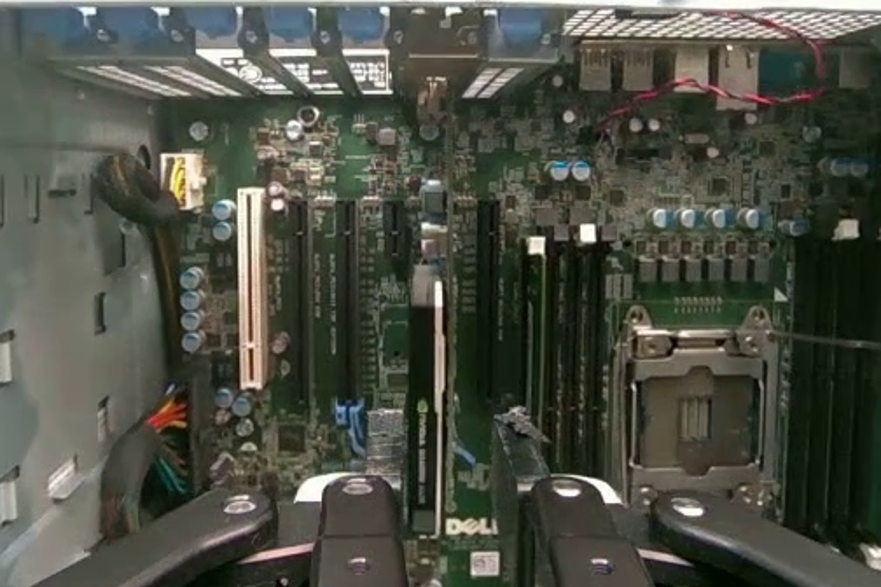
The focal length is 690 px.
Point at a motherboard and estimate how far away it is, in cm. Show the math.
Position in the image: (556, 255)
Opposite edges: (205, 368), (794, 305)
Size in pixels = √((794 − 205)² + (368 − 305)²) = 592 px
Actual size ≈ 26.5 cm
Depth = focal length × actual size ÷ size in pixels = 690 × 26.5 ÷ 592 = 30.9 cm
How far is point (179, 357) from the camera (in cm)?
30.3
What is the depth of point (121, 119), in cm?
25.9
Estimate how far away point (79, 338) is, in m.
0.228
